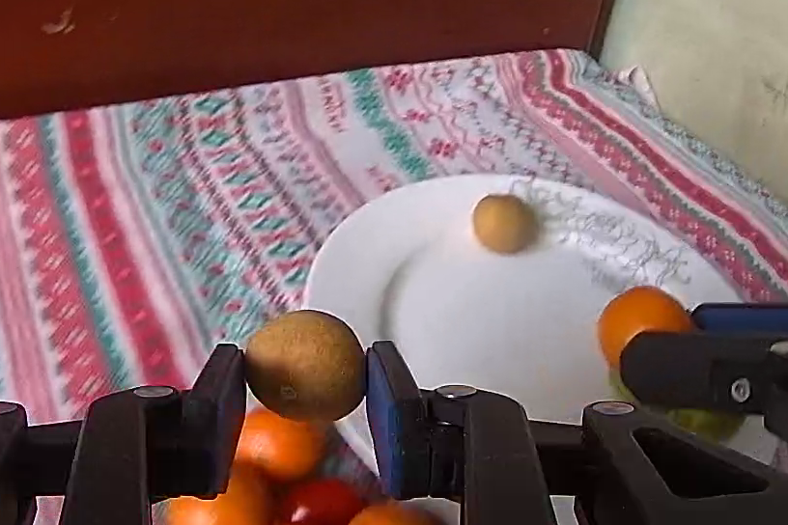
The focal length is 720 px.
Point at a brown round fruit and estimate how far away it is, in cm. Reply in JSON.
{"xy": [307, 355], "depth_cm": 15.2}
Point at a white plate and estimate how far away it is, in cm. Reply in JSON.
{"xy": [404, 272], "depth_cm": 30.1}
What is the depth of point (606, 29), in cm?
50.9
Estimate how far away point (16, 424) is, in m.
0.094
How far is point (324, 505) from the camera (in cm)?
20.2
